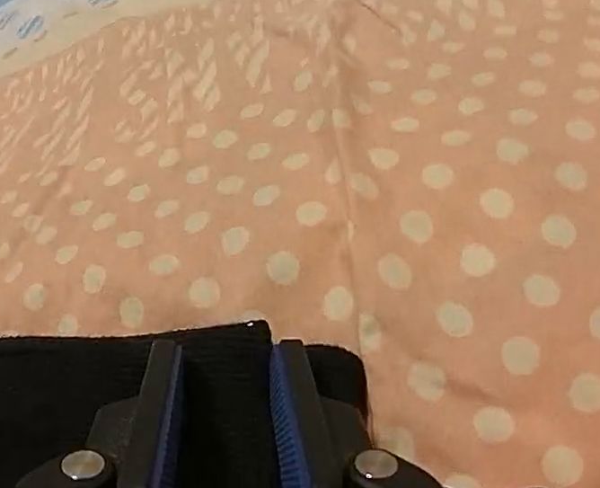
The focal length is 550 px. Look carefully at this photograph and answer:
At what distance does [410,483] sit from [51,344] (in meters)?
0.106

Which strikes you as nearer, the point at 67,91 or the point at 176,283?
the point at 176,283

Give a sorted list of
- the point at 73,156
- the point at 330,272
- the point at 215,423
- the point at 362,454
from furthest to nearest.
the point at 73,156
the point at 330,272
the point at 215,423
the point at 362,454

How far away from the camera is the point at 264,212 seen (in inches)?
6.64

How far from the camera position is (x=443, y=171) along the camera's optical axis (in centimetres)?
15.9

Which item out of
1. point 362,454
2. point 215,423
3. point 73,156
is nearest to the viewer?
point 362,454

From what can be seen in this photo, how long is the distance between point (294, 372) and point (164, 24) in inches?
8.99

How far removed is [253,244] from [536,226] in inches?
3.17

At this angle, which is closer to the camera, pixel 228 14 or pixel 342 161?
pixel 342 161

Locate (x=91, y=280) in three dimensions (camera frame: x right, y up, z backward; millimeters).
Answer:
(-67, -12, -170)

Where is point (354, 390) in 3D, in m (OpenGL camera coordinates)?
(0.013, -0.033, -0.123)

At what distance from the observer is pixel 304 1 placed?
0.800ft

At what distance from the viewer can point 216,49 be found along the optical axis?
0.239 meters

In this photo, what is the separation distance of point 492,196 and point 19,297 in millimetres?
156

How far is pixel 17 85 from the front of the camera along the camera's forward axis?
28.1cm

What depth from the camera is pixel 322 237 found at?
15.7cm

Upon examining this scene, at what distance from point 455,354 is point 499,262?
0.028 meters

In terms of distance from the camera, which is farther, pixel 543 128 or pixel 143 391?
pixel 543 128

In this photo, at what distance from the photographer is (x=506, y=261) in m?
0.136

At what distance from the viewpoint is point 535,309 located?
126mm

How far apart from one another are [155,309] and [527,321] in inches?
3.99

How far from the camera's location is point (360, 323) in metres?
0.137

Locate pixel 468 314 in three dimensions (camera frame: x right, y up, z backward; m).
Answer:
(0.041, -0.017, -0.131)
